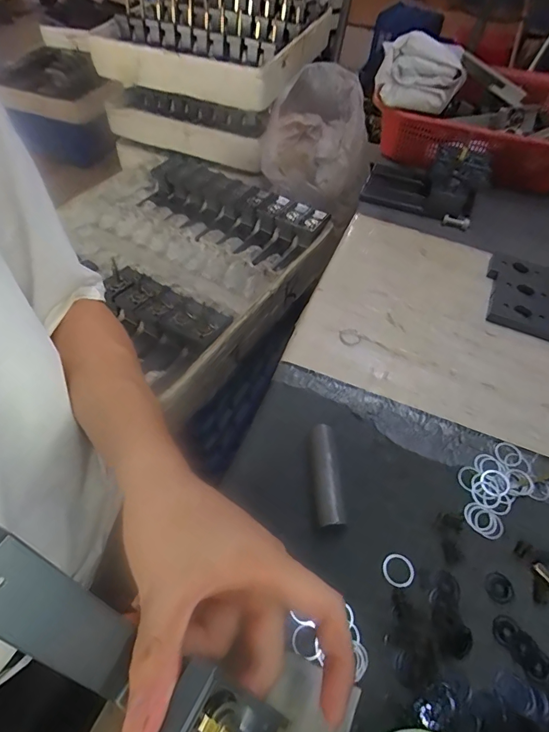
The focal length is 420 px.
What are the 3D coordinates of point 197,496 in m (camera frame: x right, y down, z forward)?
(-0.044, 0.075, 0.234)

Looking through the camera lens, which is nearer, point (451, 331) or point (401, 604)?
point (401, 604)

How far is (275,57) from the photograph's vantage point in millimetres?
1045

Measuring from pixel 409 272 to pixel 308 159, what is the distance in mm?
728

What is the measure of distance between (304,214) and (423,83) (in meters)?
0.291

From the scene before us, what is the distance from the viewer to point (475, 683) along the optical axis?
0.970ft

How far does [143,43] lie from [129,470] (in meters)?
1.280

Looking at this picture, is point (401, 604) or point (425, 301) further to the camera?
point (425, 301)

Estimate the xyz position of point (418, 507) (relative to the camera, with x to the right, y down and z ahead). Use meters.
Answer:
(0.130, 0.127, 0.373)

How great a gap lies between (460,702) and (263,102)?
3.838 ft

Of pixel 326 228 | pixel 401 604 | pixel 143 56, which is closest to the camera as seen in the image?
pixel 401 604

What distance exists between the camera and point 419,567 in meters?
0.344

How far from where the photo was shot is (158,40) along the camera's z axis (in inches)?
43.62

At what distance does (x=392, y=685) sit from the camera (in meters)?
0.294

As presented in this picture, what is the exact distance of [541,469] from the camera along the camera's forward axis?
0.408m

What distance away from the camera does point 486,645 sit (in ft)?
1.028

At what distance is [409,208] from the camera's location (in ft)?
2.195

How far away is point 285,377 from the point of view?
1.480 feet

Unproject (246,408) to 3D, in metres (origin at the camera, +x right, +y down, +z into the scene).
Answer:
(-0.066, 0.101, 0.975)

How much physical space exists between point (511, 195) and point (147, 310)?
646 mm

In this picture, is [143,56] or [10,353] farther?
[143,56]

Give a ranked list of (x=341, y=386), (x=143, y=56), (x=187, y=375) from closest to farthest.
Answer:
(x=341, y=386)
(x=187, y=375)
(x=143, y=56)

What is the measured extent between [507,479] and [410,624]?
168 millimetres
